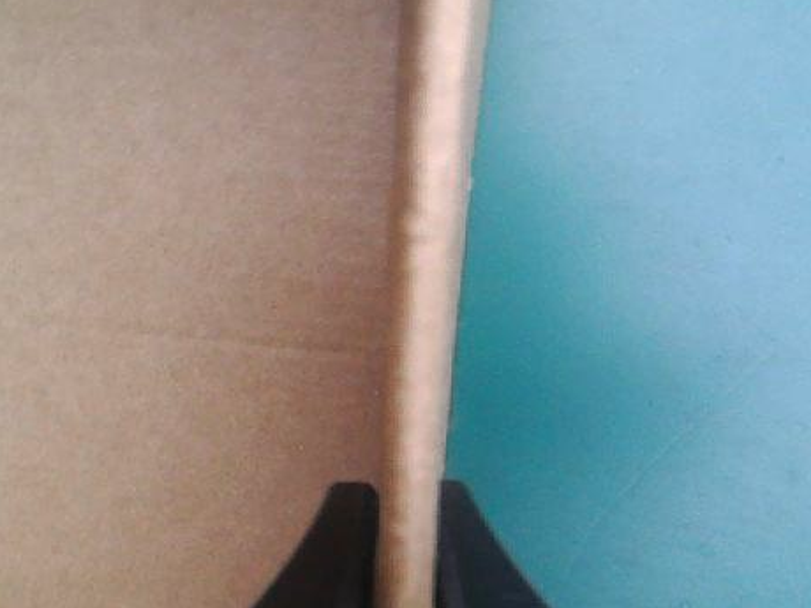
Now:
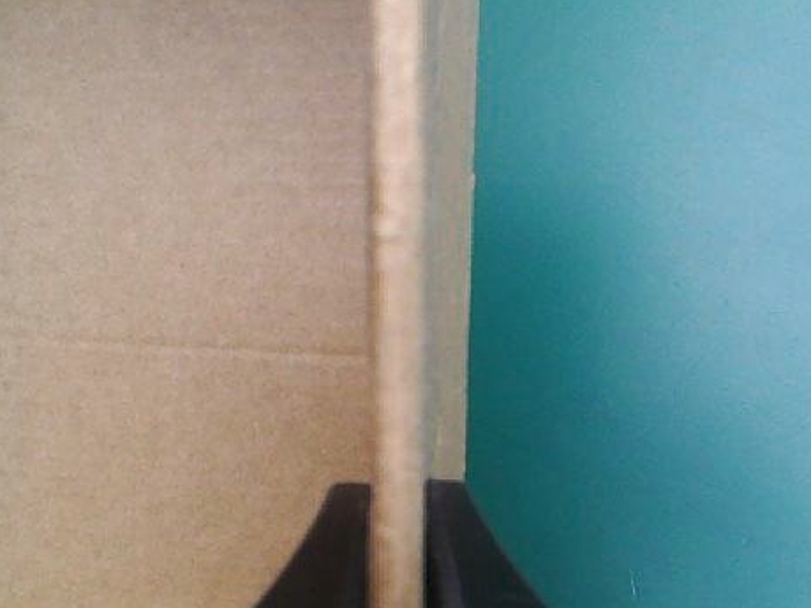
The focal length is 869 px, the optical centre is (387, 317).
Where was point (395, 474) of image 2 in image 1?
moved
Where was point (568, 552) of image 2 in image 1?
[572, 583]
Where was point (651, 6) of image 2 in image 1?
out of view
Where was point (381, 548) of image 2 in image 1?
moved
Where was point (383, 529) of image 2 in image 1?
moved
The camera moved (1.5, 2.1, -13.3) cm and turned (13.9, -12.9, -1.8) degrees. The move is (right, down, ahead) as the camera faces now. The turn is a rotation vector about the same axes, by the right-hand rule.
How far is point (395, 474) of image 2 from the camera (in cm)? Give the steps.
Match in image 1: it moved, so can't triangulate
Depth by eye ≈ 9.2 cm
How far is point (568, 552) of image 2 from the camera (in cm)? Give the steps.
Match in image 1: (572, 583)
Lens distortion: small
With the camera's turn undone = (572, 583) rotated by (-13.9, 12.9, 1.8) degrees = (815, 885)
Shift in y = 885 - 552 = 333 px
Pixels from centre = 885 - 317 = 568 px
Depth = (focal length × move down - pixels from centre × move ahead) / shift = (869 × 2.1 - 568 × (-13.3)) / 333 = (1824.9 - (-7554.4)) / 333 = 9379.3 / 333 = 28.2 cm
